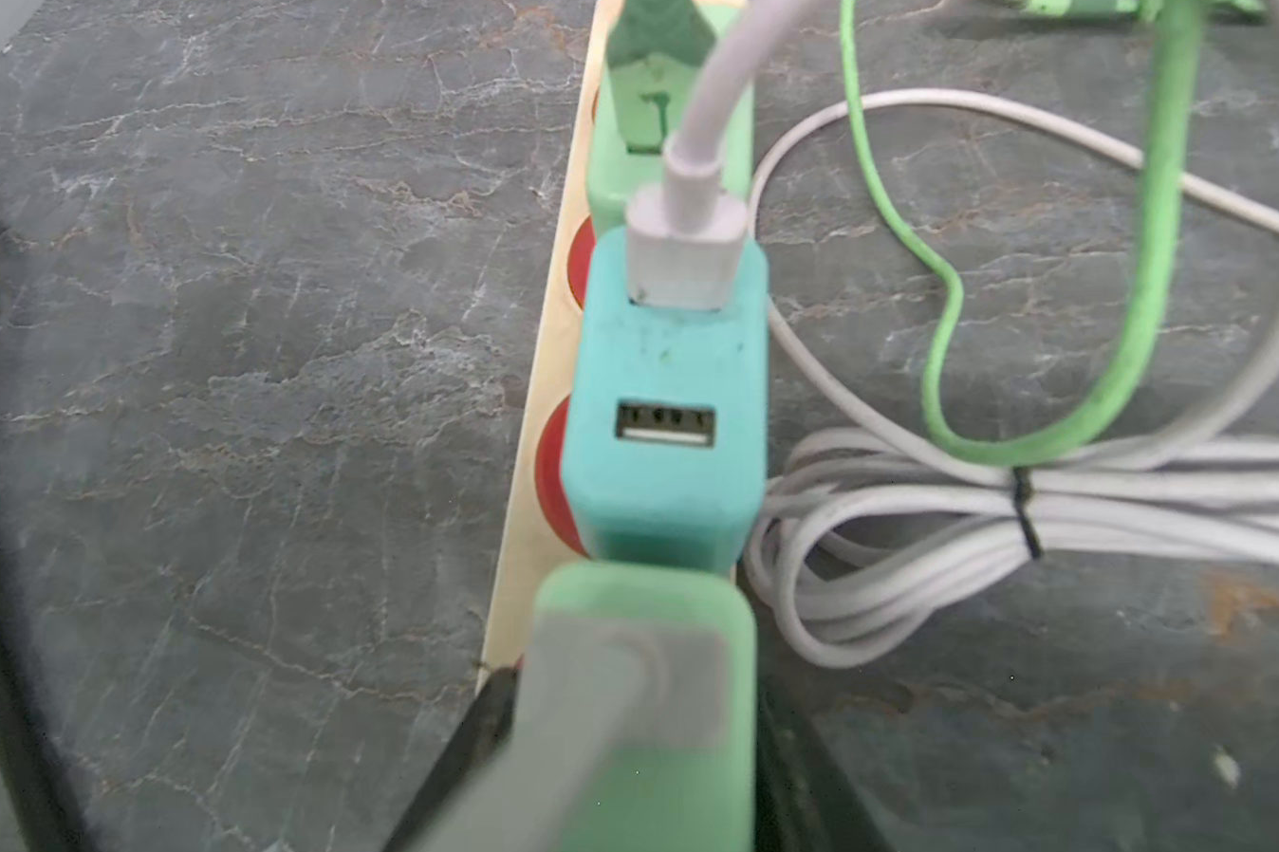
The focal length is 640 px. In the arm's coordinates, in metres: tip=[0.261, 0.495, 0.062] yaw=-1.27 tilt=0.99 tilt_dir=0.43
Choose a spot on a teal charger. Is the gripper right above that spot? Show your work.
Teal charger: at (666, 476)
Going straight down, the gripper lands at: (680, 704)
Gap right in the image ≈ 0.009 m, ignoring height (the point only appears left of the landing spot because of the viewpoint)
Gap up in the image ≈ 0.020 m
Image right, in the arm's axes = (cos(yaw), sin(yaw)) = (cos(-1.27), sin(-1.27)) = (0.296, -0.955)
Image up, in the arm's axes = (-sin(yaw), cos(yaw)) = (0.955, 0.296)
Move = gap right × image right + gap up × image up = 0.009 × (0.296, -0.955) + 0.020 × (0.955, 0.296) = (0.022, -0.003) m
Target = tip + move = (0.261, 0.495) + (0.022, -0.003) = (0.283, 0.492) m
Length of the move = √(0.022² + (-0.003)²) = 0.022 m
Lined up (within 0.02 m)? 0.022 ≥ 0.02, so no
